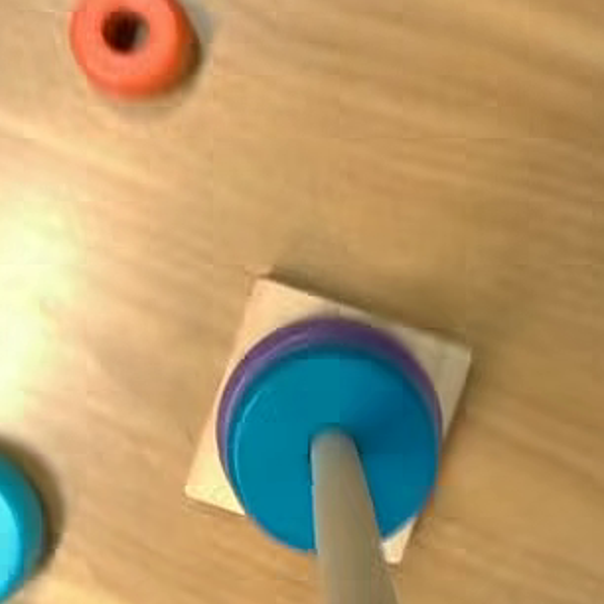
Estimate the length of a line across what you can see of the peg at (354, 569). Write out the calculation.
Physical size ≈ 1.3 cm
Opposite edges: (320, 573), (387, 567)
Apparent size = √((387 − 320)² + (573 − 567)²) = 67 px
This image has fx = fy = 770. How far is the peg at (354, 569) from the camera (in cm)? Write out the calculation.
Distance from the camera = focal length × physical size / apparent size = 770 × 1.3 / 67 = 14.9 cm
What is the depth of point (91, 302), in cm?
29.5
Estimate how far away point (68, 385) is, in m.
0.295
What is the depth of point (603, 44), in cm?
30.0
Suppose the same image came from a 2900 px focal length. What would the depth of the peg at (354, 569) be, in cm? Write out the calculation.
Distance from the camera = focal length × physical size / apparent size = 2900 × 1.3 / 67 = 56.3 cm
